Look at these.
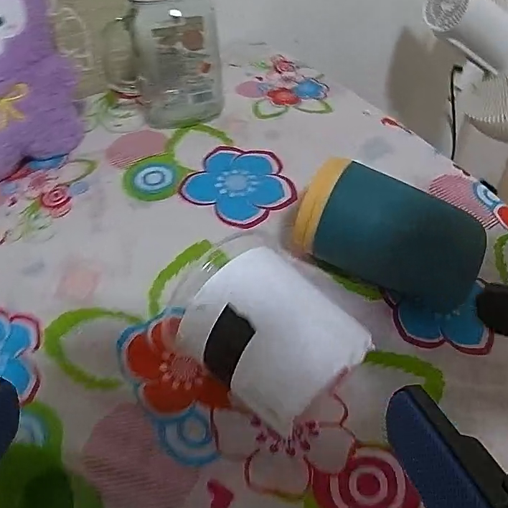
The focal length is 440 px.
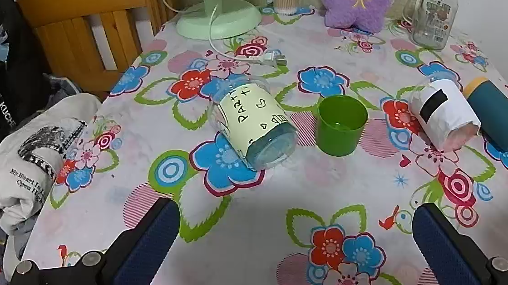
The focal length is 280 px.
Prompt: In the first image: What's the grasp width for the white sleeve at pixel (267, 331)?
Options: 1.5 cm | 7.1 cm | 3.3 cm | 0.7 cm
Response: 7.1 cm

